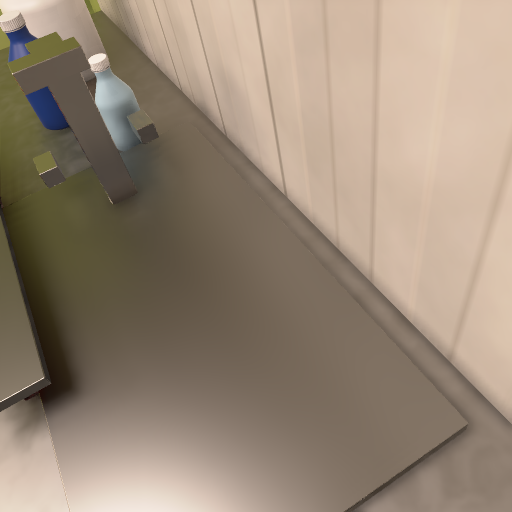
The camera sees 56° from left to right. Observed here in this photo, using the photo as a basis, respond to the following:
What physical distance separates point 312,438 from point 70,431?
0.353 m

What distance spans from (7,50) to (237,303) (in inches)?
58.33

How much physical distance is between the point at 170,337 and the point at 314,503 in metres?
0.332

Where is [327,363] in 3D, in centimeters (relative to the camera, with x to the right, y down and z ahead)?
(10.5, 15.8, 70.0)

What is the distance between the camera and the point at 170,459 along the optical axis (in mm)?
649

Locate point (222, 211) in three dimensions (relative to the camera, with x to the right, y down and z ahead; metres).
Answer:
(-0.066, -0.088, 0.946)

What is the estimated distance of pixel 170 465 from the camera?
2.112 feet

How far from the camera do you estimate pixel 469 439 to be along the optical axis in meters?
0.620

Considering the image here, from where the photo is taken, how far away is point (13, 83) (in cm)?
151.9

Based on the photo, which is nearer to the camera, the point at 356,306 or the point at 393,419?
the point at 393,419

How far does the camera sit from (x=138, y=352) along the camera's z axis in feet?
2.519

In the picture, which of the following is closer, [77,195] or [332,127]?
[332,127]

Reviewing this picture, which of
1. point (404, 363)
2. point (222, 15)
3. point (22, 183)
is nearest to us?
point (404, 363)

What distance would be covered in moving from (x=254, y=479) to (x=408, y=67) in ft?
1.696

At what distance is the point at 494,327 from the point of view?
0.551 m

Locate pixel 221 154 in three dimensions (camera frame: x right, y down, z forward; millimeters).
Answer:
(-79, -234, 1099)

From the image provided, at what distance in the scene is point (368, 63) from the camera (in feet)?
1.704

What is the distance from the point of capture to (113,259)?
912mm

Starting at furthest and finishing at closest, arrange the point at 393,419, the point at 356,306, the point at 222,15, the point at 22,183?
1. the point at 22,183
2. the point at 222,15
3. the point at 356,306
4. the point at 393,419

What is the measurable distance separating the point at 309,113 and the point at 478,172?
0.310 meters

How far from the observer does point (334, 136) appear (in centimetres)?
66.7

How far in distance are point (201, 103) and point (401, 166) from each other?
756 mm

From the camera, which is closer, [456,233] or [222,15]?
[456,233]
